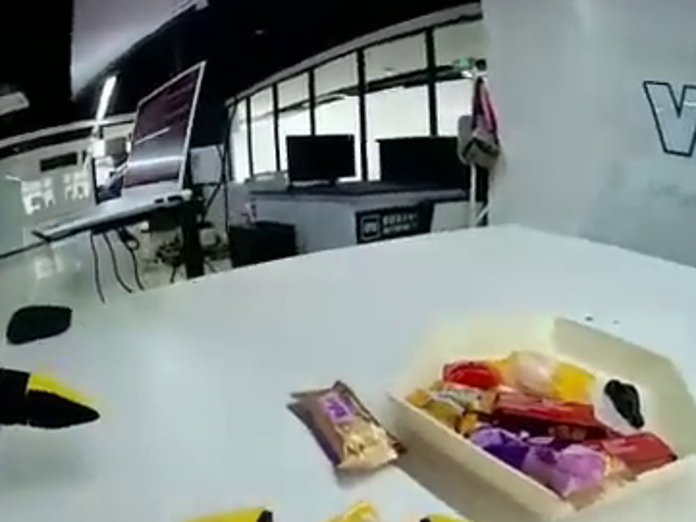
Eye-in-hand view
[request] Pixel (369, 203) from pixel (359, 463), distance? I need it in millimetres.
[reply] roughly 2061 mm
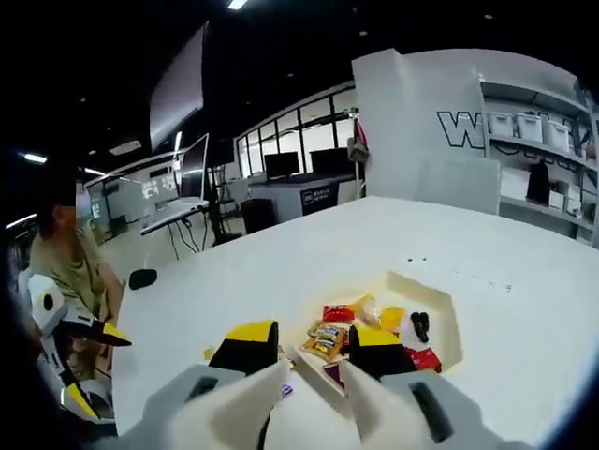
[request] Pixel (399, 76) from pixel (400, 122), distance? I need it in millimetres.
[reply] roughly 651 mm
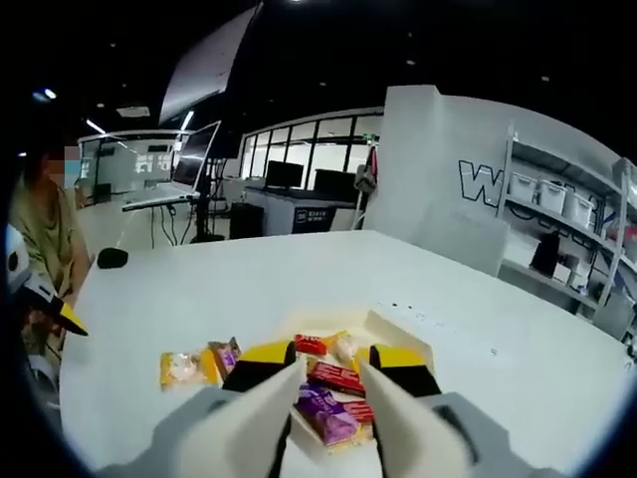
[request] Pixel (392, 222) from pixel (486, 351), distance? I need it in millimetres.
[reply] roughly 2263 mm
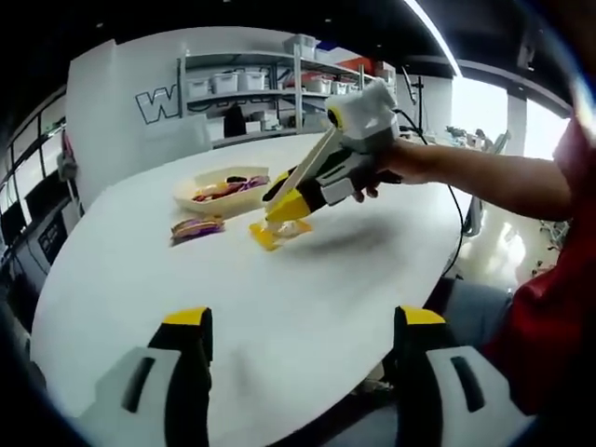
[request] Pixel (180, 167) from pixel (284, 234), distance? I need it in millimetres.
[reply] roughly 745 mm
